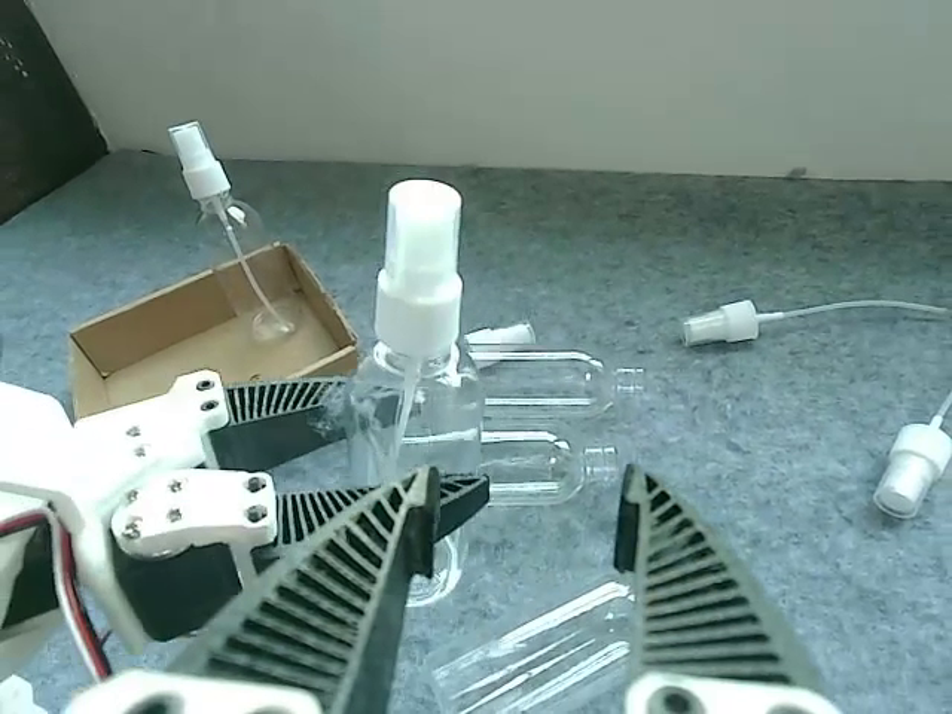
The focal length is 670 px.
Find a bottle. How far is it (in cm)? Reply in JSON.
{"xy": [259, 301], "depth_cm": 43.9}
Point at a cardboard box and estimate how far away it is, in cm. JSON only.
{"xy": [183, 327], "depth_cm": 47.4}
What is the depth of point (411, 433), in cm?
18.6
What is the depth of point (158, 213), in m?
0.63
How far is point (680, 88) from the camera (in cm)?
49.4
